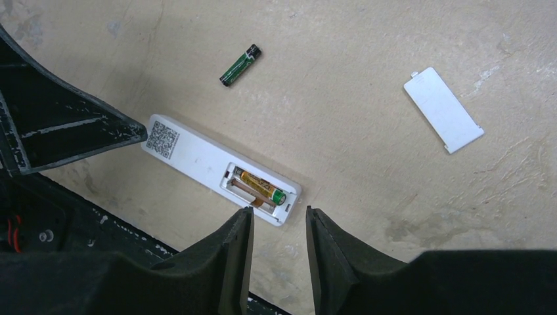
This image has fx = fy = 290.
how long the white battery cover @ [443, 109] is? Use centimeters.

6.1

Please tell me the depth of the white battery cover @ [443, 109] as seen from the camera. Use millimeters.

205

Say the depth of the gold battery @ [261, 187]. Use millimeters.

226

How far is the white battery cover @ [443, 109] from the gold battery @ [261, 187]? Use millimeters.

147

